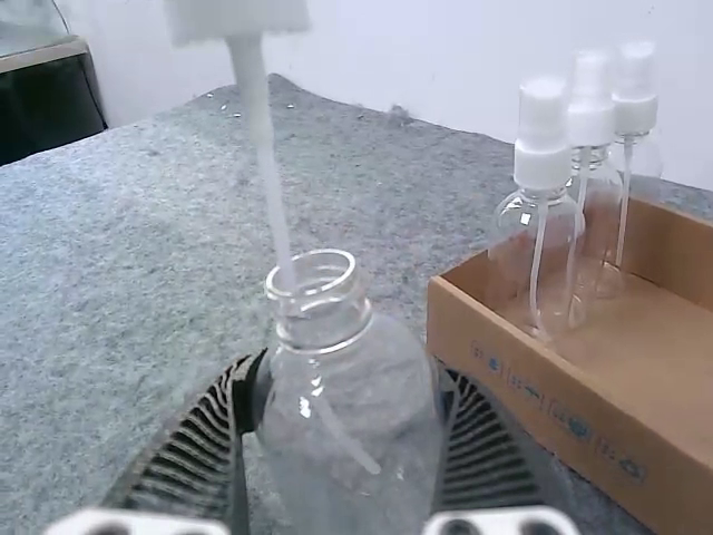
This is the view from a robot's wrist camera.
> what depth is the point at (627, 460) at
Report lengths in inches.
Roughly 7.9 in.
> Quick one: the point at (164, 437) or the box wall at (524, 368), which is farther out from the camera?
The box wall at (524, 368).
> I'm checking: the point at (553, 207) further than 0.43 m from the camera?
no
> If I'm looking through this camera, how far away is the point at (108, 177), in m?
It's about 0.503 m away.
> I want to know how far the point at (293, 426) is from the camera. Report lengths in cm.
Roughly 10.9 cm from the viewpoint.
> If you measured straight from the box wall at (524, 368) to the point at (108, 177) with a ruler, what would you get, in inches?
Best guess: 17.7 in.
